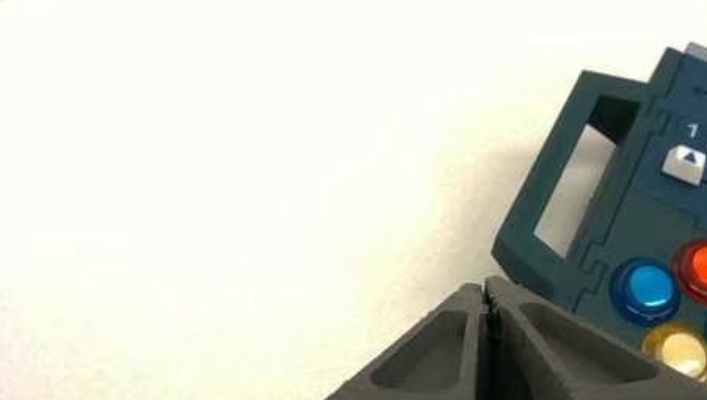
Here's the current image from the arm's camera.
What depth would a depth sensor at the camera report for the surface at (306, 116)? Roughly is fine.
Answer: roughly 0.46 m
Relative to the camera, is the surface at (455, 149) farther off than the surface at (497, 248)?
Answer: yep
How far does the surface at (212, 74) lie from the point of view of this shot? Roughly is fine.
Answer: roughly 0.47 m
distance camera the surface at (417, 228)
Roughly is fine.
Answer: roughly 0.41 m
How far is the surface at (66, 369) from where the picture was taken? Roughly is fine.
Answer: roughly 0.39 m
Say the depth of the surface at (253, 94). Roughly is fine.
Answer: roughly 0.47 m
In three-dimensional space, how far apart are the surface at (212, 74) and the surface at (455, 149)? Roughly is fine.
Answer: roughly 0.17 m
